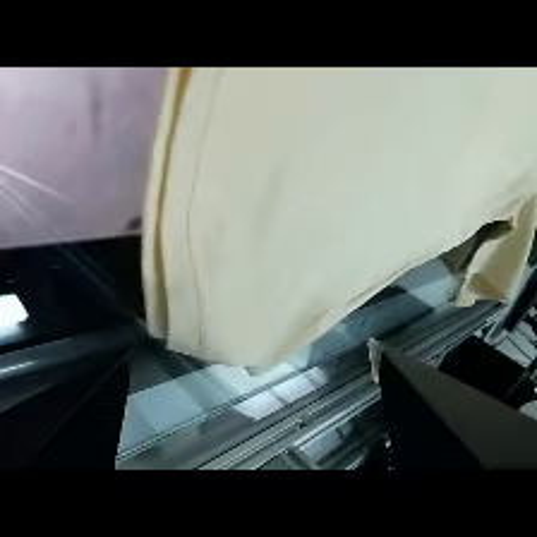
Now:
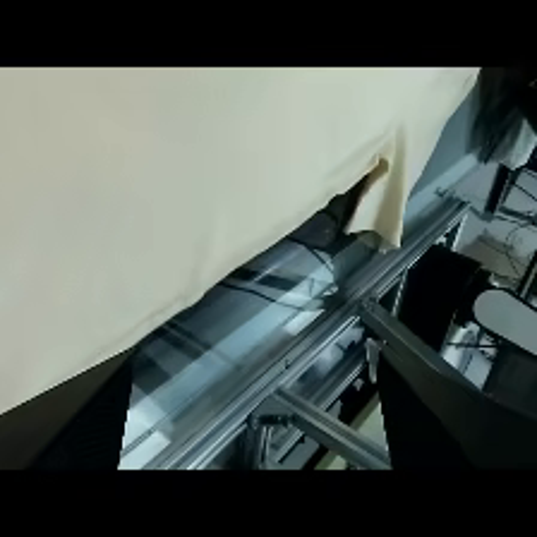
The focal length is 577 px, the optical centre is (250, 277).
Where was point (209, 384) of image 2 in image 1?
[212, 412]
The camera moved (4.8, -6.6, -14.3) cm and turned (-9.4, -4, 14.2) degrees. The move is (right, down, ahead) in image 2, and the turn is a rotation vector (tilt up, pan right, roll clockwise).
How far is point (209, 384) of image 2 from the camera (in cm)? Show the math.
In image 1: (212, 412)
Lens distortion: small
Corrected for the turn = (212, 412) rotated by (9.4, 4, -14.2) degrees = (274, 316)
Parallax in y = 316 - 384 = -68 px
Pixels from centre = 316 - 277 = 39 px
Depth = (focal length × move down - pixels from centre × move ahead) / parallax = (577 × (-6.6) - 39 × (-14.3)) / (-68) = (-3808.2 - (-557.7)) / (-68) = -3250.5 / (-68) = 47.8 cm
